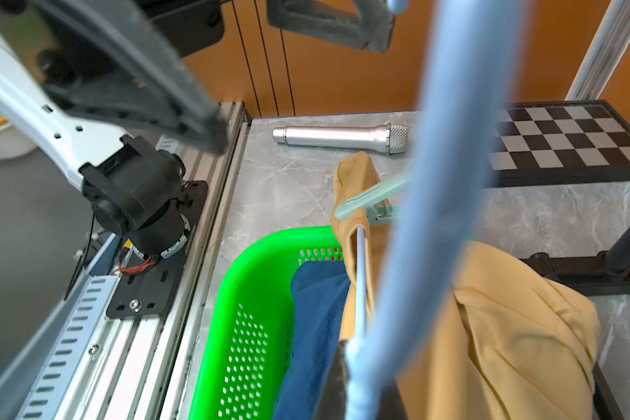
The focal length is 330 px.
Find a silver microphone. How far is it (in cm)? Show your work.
Position in the image: (342, 136)
Opposite edges: (273, 139), (407, 139)
Apparent span = 407 - 273 = 134 px
True span ≈ 23.3 cm
Depth = focal length · true span / apparent span = 330 · 23.3 / 134 = 57.4 cm
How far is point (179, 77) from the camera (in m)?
0.08
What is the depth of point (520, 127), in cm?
55.5
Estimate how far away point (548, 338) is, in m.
0.24
